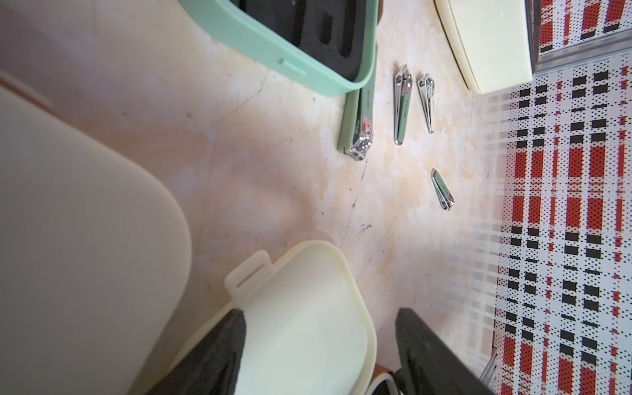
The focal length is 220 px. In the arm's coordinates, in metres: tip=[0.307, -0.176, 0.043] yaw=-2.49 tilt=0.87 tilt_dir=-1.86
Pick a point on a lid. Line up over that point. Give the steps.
Lid: at (304, 318)
Spot straight below the gripper: (280, 298)
Gap right in the image: about 0.016 m
Gap up in the image: about -0.016 m
Image right, in the arm's axes = (cos(yaw), sin(yaw)) = (cos(-2.49), sin(-2.49)) = (-0.795, -0.606)
Image up, in the arm's axes = (-sin(yaw), cos(yaw)) = (0.606, -0.795)
Move = gap right * image right + gap up * image up = 0.016 * (-0.795, -0.606) + (-0.016) * (0.606, -0.795) = (-0.022, 0.003) m
Goal = tip + move = (0.307, -0.176) + (-0.022, 0.003) = (0.285, -0.173) m
Length of the move = sqrt((-0.022)^2 + 0.003^2) = 0.022 m
Lined up to begin with (within 0.02 m)? 0.022 >= 0.02, so no
